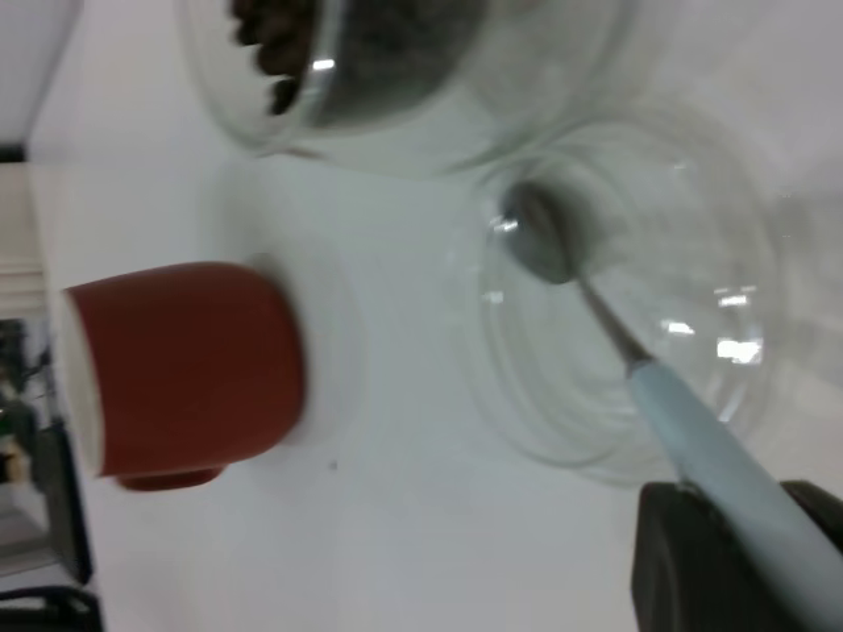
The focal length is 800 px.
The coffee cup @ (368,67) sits sixteen centimetres from the camera.
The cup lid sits twenty centimetres from the camera.
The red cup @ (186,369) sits thirty-two centimetres from the camera.
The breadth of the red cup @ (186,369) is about eleven centimetres.
